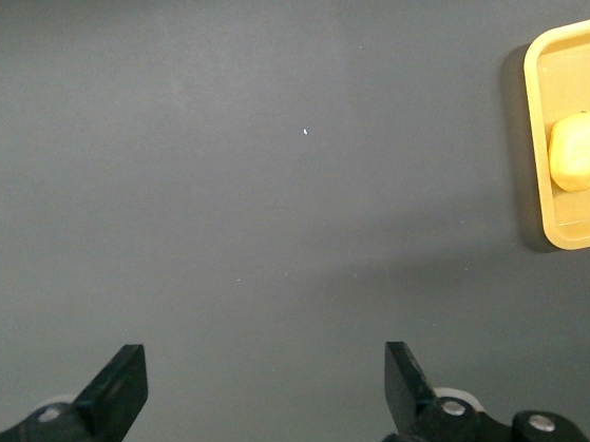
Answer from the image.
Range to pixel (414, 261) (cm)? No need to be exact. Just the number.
55
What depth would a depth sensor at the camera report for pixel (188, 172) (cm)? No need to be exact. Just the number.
54
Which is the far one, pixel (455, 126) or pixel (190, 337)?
pixel (190, 337)
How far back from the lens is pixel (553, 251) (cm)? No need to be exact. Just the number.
54
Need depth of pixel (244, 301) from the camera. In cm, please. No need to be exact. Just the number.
58
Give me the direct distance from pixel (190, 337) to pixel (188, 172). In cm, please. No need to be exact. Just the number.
24
